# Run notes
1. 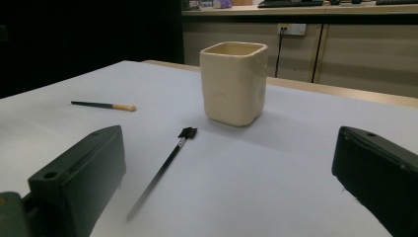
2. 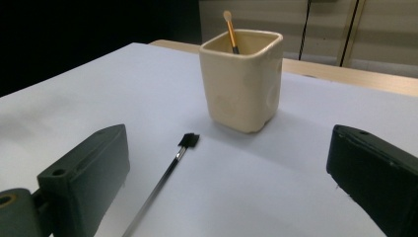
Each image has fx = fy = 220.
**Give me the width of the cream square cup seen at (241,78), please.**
9.7cm.

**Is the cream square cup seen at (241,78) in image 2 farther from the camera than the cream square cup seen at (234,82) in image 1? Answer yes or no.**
No.

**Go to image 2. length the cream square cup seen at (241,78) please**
13.7cm.

